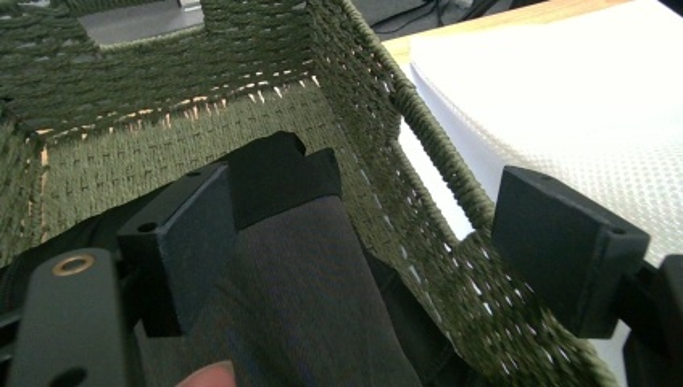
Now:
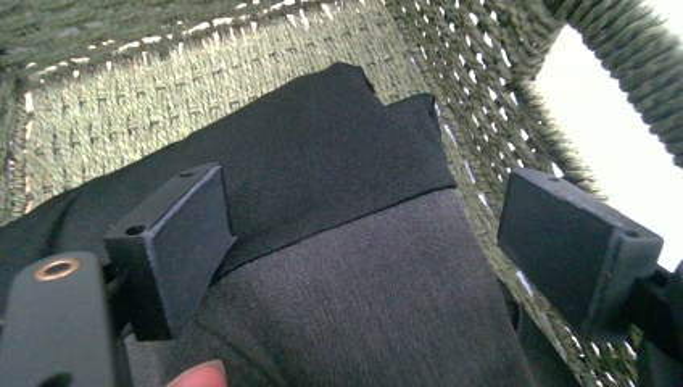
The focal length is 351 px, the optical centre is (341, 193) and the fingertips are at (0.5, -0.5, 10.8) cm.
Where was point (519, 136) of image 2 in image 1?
[395, 173]
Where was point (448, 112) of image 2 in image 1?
[362, 160]
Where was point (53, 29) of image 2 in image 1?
[74, 105]
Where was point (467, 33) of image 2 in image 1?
[363, 111]
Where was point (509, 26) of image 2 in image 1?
[380, 110]
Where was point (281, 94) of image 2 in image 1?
[243, 149]
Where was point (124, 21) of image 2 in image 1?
[128, 99]
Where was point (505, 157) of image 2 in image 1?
[392, 187]
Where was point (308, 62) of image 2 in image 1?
[264, 127]
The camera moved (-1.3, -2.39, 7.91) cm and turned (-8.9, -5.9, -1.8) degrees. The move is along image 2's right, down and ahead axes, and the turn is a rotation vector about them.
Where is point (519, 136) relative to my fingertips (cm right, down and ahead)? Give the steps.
In image 1: (395, 173)
Lens distortion: small
Corrected for the turn = (395, 173) rotated by (8.9, 5.9, 1.8) degrees = (436, 119)
Disparity in x = 436 - 519 = -83 px
Pixels from centre = 436 - 341 = 95 px
Depth = (focal length * move right - pixels from centre * move ahead) / disparity = (351 * (-1.3) - 95 * 7.91) / (-83) = (-456.3 - 751.45) / (-83) = -1207.75 / (-83) = 14.6 cm
Right of the camera = (x - centre x) * depth / focal length = (519 - 341) * 14.6 / 351 = 7.4 cm
Down from the camera = (y - centre y) * depth / focal length = (136 - 193) * 14.6 / 351 = -2.4 cm
Offset = (right, down, depth) - fingertips = (7.4, -2.4, 14.6) - (0.5, -0.5, 10.8) = (6.9, -1.9, 3.8) cm
Between the fingers? no
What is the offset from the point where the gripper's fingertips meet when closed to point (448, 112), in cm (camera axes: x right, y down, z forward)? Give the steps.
In image 1: (362, 160)
Lens distortion: small
Corrected for the turn = (362, 160) rotated by (8.9, 5.9, 1.8) degrees = (402, 104)
Disparity in x = 402 - 448 = -46 px
Pixels from centre = 402 - 341 = 61 px
Depth = (focal length * move right - pixels from centre * move ahead) / disparity = (351 * (-1.3) - 61 * 7.91) / (-46) = (-456.3 - 482.51) / (-46) = -938.81 / (-46) = 20.4 cm
Right of the camera = (x - centre x) * depth / focal length = (448 - 341) * 20.4 / 351 = 6.2 cm
Down from the camera = (y - centre y) * depth / focal length = (112 - 193) * 20.4 / 351 = -4.7 cm
Offset = (right, down, depth) - fingertips = (6.2, -4.7, 20.4) - (0.5, -0.5, 10.8) = (5.7, -4.2, 9.6) cm
Between the fingers? no
